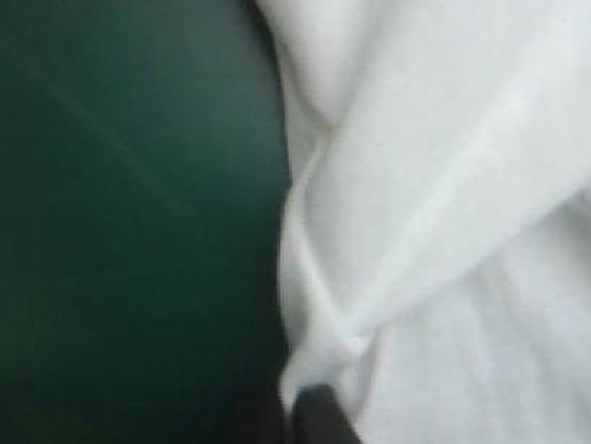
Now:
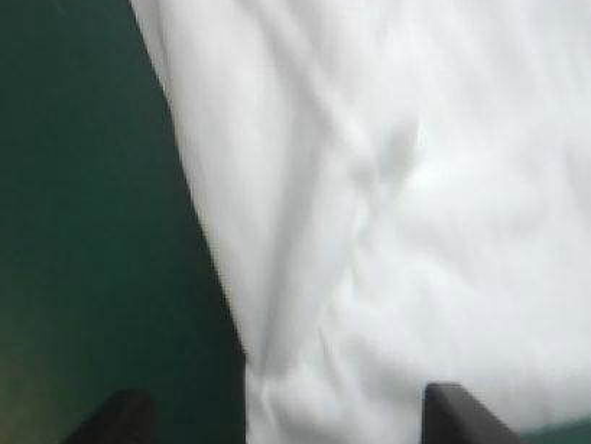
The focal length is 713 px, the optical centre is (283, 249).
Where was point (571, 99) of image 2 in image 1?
out of view
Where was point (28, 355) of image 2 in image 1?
out of view
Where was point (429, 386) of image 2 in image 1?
on the gripper
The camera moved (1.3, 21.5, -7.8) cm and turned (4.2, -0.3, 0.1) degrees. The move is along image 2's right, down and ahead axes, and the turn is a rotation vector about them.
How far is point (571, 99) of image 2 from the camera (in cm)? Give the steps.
Same point in image 1: out of view, so can't triangulate
Depth ~ 20.6 cm
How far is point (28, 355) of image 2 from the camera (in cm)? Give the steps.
Same point in image 1: out of view, so can't triangulate
Depth ~ 20.2 cm
